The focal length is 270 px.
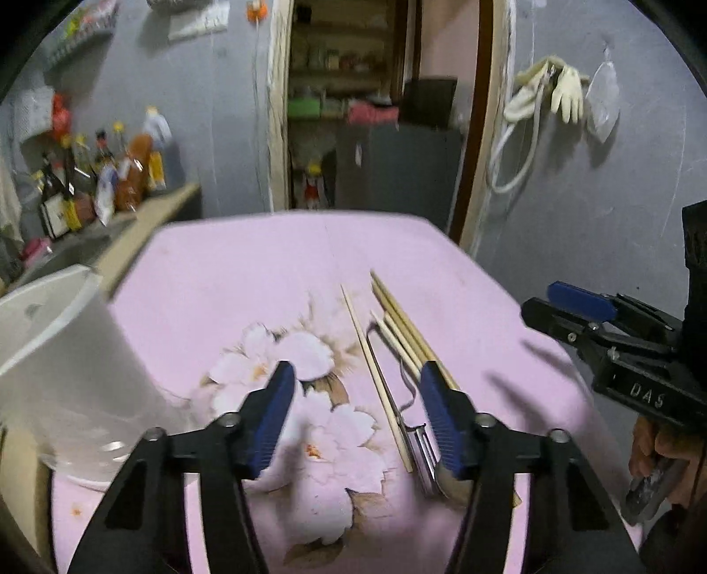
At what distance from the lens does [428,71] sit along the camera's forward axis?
120.5 centimetres

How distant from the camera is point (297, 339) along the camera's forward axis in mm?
215

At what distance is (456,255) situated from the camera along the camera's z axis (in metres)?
0.348

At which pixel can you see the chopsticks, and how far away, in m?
(400,329), 0.232 m

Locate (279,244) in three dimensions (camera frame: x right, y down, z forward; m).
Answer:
(-0.096, -0.068, 0.331)

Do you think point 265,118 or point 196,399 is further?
point 265,118

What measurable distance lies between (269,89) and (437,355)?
0.739 m

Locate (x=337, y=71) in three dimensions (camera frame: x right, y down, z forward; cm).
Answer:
(-12.3, -159.5, 141.5)

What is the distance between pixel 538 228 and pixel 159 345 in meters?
1.019

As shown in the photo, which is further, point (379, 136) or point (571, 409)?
point (379, 136)

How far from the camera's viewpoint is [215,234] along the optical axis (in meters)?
0.344

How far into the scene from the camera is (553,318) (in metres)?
0.125

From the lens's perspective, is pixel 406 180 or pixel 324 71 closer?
pixel 406 180

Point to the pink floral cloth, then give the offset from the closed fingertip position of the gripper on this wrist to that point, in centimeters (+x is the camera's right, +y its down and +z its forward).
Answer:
(248, 283), offset (-11.2, -5.0, 13.8)

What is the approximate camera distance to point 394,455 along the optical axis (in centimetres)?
14.7

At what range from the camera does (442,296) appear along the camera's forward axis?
27.2 centimetres

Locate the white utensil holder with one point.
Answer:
(58,353)

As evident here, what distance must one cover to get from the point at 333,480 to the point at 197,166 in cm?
78.9

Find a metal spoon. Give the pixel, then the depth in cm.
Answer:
(455, 489), 12.5 cm

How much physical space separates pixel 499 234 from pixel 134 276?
1120mm

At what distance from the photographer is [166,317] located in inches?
8.68
